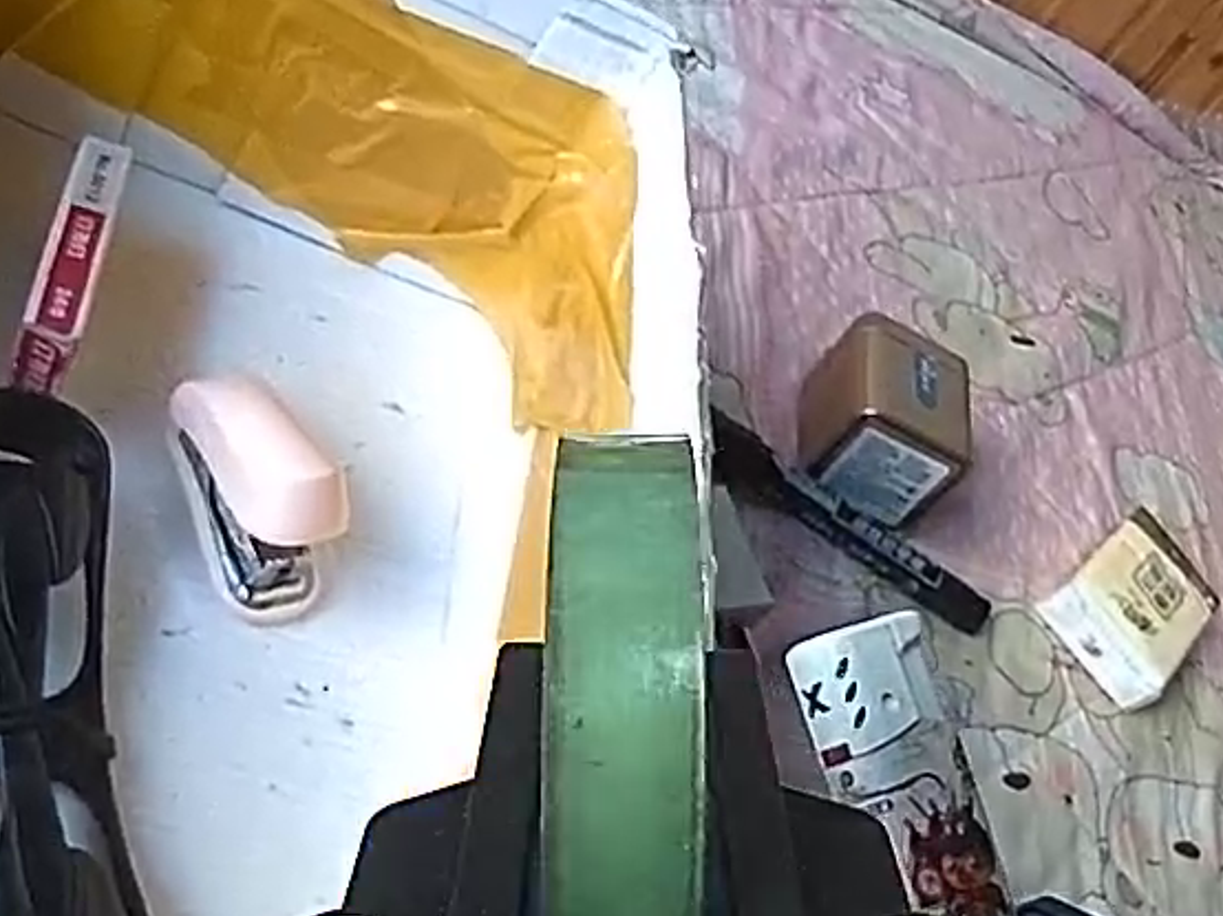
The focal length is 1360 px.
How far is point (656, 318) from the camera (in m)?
0.290
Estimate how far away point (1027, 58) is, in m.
0.794
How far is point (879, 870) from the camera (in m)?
0.091
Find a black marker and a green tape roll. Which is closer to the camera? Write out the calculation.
Black marker: pixel (749, 469), depth ≈ 43.9 cm
Green tape roll: pixel (625, 517), depth ≈ 10.1 cm
Depths: 10.1 < 43.9
Answer: green tape roll
